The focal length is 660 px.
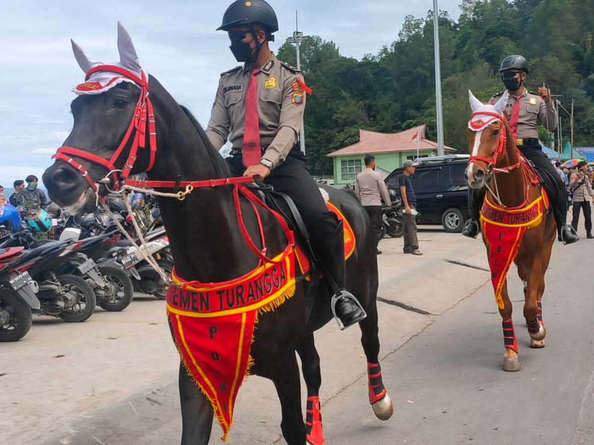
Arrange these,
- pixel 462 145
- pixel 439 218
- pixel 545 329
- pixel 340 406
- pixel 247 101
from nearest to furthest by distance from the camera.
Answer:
1. pixel 247 101
2. pixel 340 406
3. pixel 545 329
4. pixel 439 218
5. pixel 462 145

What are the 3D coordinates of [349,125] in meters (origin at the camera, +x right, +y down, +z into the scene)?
(6.30, -11.74, 79.16)

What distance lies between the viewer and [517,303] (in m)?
9.20

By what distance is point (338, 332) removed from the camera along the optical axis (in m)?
7.67

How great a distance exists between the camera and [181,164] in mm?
3140

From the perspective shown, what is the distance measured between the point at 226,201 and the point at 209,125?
3.09 feet

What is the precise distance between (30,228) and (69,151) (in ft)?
28.7

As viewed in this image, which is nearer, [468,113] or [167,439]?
[167,439]

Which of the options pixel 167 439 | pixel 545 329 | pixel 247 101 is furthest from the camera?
pixel 545 329

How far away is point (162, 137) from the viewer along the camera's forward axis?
306 centimetres

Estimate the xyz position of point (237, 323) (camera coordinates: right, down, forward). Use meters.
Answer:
(-0.30, 0.51, 3.30)

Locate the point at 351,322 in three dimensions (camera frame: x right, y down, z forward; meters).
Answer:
(0.35, 0.64, 4.19)

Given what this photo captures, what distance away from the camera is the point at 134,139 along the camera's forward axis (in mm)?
2818

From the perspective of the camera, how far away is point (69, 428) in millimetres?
4594

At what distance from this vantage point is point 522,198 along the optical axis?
639 centimetres

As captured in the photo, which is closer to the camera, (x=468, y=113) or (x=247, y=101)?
(x=247, y=101)

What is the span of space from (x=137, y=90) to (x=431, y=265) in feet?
33.2

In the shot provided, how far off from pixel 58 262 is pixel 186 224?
5.71 meters

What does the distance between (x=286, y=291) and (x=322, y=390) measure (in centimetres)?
265

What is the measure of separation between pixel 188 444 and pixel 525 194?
4.39 meters

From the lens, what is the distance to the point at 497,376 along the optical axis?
235 inches

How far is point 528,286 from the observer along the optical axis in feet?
21.8

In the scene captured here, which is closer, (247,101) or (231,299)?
(231,299)
